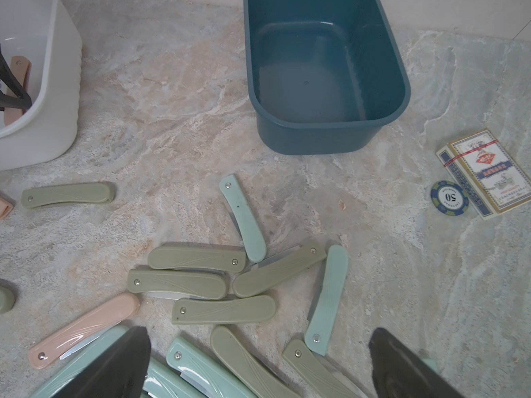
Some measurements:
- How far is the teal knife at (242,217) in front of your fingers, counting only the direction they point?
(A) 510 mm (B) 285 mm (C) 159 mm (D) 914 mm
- (C) 159 mm
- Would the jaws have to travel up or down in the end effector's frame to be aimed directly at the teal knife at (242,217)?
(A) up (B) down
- (B) down
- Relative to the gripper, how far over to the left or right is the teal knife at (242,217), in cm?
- 1.8 cm to the left
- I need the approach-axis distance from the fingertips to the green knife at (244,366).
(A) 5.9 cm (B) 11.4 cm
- (A) 5.9 cm
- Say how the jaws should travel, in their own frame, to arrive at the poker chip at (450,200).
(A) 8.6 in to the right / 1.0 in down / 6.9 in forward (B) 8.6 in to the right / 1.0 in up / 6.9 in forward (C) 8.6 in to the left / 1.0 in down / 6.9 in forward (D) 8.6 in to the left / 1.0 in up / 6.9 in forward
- (A) 8.6 in to the right / 1.0 in down / 6.9 in forward
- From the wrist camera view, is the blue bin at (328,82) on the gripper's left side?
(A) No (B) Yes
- (A) No
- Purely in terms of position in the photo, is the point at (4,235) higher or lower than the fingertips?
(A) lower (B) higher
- (B) higher
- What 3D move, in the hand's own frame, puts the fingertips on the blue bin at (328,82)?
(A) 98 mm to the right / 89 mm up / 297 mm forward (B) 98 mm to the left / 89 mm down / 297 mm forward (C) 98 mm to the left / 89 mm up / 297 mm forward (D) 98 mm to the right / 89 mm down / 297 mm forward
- (A) 98 mm to the right / 89 mm up / 297 mm forward
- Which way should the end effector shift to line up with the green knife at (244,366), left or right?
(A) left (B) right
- (A) left
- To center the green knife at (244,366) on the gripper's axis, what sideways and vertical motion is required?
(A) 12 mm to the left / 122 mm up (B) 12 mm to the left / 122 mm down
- (B) 12 mm to the left / 122 mm down
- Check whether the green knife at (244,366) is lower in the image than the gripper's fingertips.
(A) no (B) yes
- (B) yes
